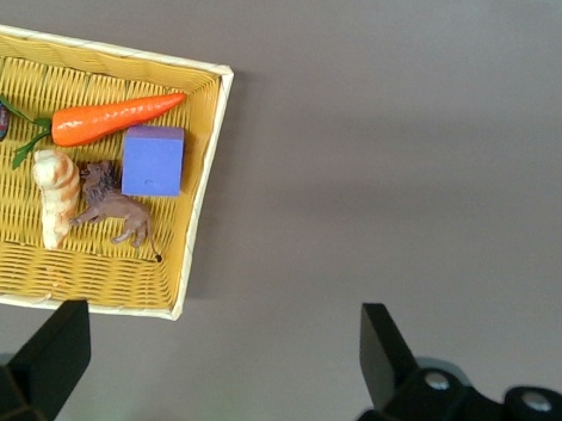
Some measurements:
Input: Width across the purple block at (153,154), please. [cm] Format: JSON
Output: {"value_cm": 5.8}
